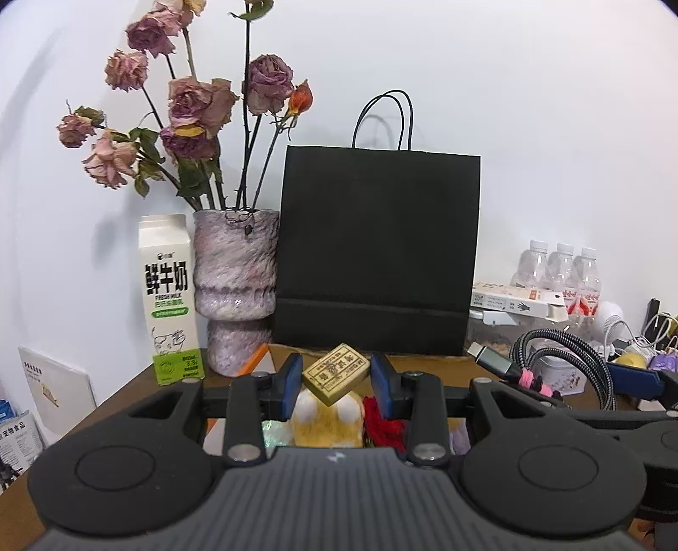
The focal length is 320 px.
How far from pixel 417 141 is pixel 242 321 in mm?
376

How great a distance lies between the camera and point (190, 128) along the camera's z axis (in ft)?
0.905

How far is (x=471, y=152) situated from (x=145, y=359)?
2.415 feet

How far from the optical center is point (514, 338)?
1.299ft

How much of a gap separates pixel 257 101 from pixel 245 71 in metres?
0.038

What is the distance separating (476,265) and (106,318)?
75.2 centimetres

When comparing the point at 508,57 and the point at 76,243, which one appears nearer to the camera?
the point at 508,57

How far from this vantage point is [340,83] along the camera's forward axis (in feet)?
1.456

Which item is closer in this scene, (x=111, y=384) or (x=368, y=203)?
(x=368, y=203)

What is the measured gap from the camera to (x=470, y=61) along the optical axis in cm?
41.4

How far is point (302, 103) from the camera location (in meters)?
0.253

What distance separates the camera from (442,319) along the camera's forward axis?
15.11 inches

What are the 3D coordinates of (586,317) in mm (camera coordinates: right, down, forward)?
(441, 61, 429)

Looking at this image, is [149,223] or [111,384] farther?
[111,384]

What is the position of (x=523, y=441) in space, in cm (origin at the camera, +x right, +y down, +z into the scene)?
(4.2, 3.6, 5.6)

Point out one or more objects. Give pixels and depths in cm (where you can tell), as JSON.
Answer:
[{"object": "yellow plush toy", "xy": [328, 424], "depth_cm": 21.8}, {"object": "red fabric flower", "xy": [383, 425]}, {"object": "small gold box", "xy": [336, 379], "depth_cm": 13.5}]

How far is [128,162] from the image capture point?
293mm

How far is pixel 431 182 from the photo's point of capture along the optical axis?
358 millimetres
